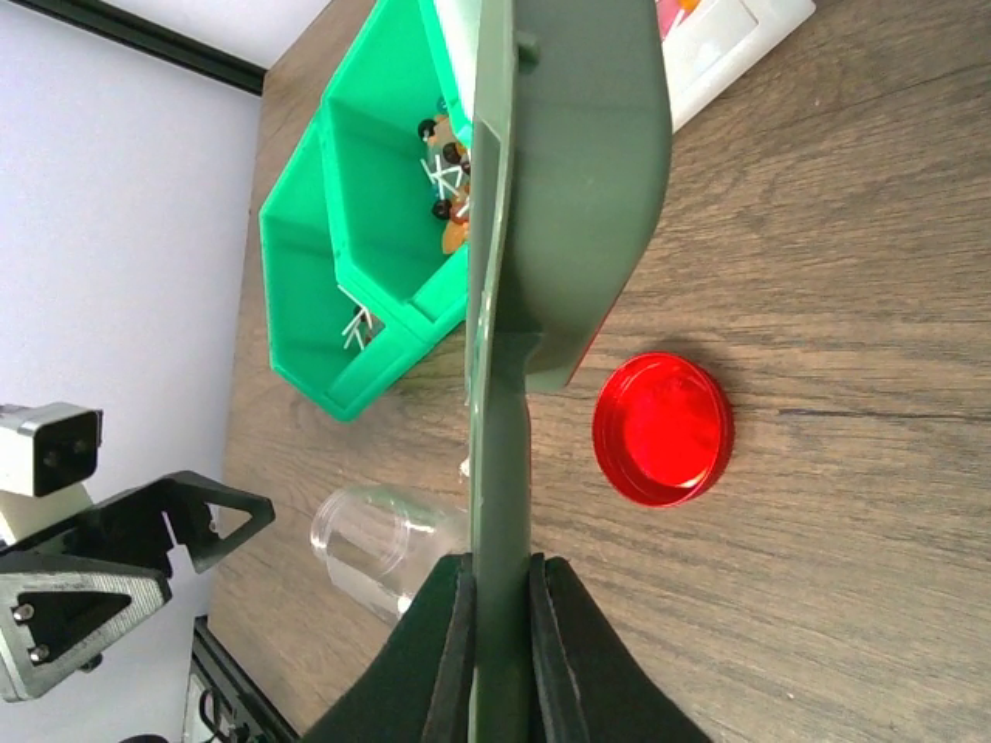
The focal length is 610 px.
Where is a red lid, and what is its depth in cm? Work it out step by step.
Pixel: (661, 424)
Edge pixels: (663, 353), (663, 505)
Apparent size = 505 - 353 = 152 px
Physical size ≈ 6.4 cm
Distance from the camera = focal length * physical size / apparent size = 610 * 6.4 / 152 = 25.7 cm
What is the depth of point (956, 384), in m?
0.185
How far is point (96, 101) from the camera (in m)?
0.718
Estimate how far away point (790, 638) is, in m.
0.215
